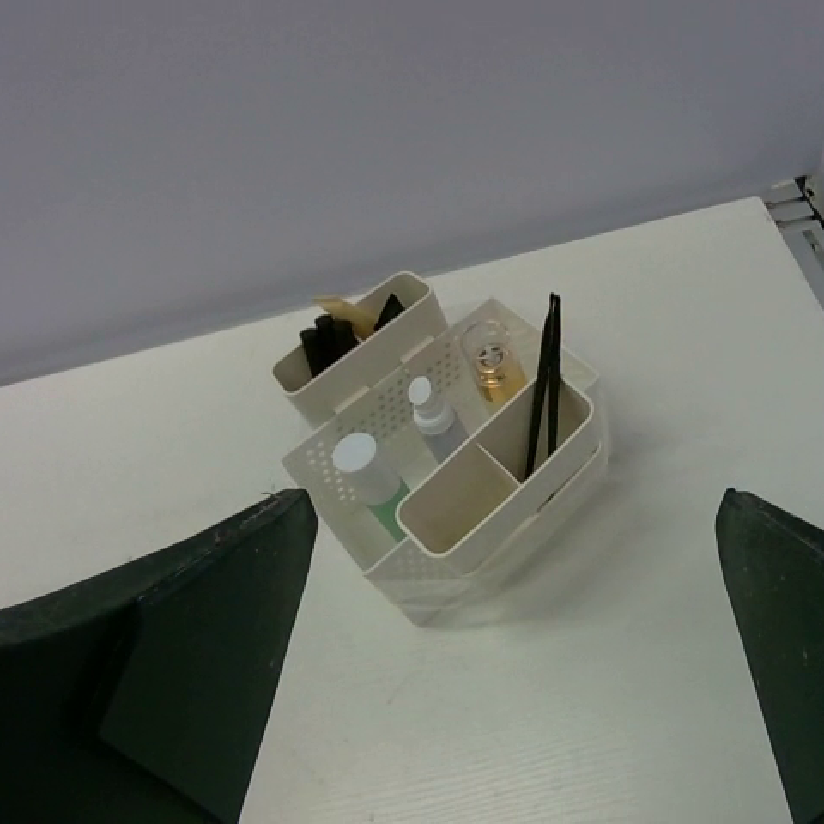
In the camera's view, which direction should the gripper travel to get farther from the white-capped bottle seen at (359, 466), right or left? right
Would it be false to say the white-capped bottle seen at (359, 466) is to the left of the amber bottle seen at (491, 364) from the camera's view? no
